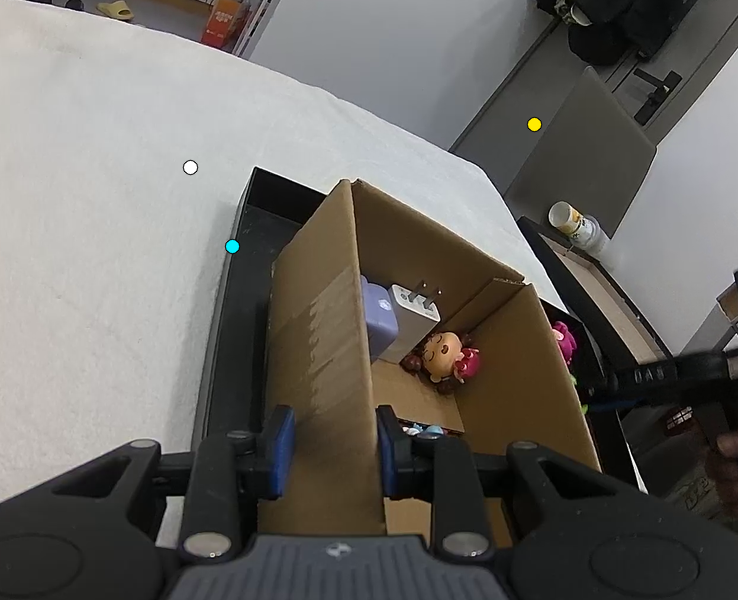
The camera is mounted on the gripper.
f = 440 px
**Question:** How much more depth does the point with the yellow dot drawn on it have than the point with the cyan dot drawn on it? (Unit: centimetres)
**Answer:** 114.6 cm

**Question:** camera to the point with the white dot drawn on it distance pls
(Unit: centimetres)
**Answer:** 34.3 cm

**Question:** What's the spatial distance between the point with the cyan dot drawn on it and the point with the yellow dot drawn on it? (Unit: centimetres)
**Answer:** 146.3 cm

